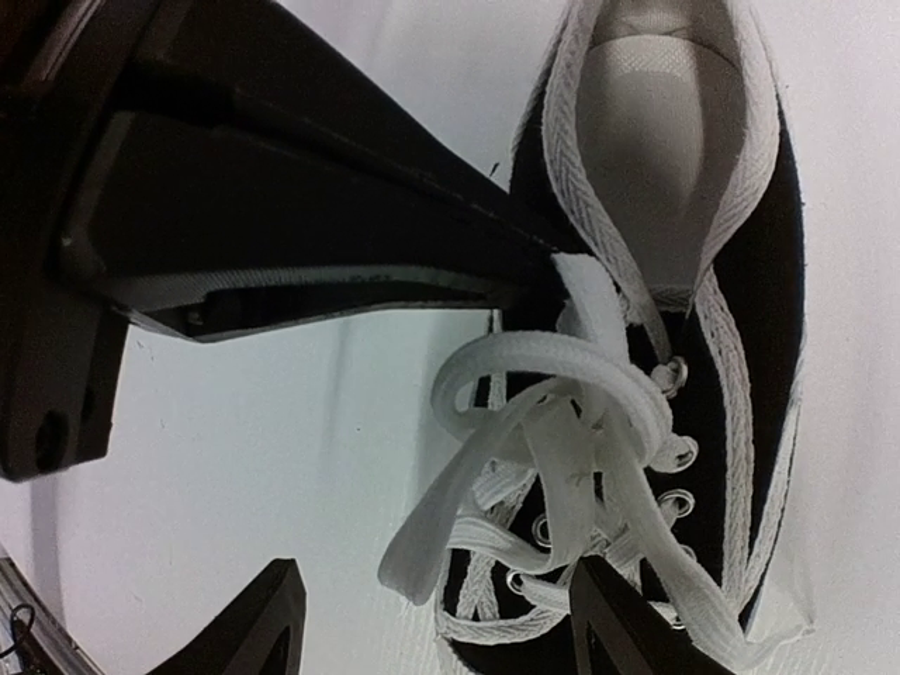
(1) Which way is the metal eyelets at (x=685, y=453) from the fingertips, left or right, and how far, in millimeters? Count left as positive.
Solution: -47
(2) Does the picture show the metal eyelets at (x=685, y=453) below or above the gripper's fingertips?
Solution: above
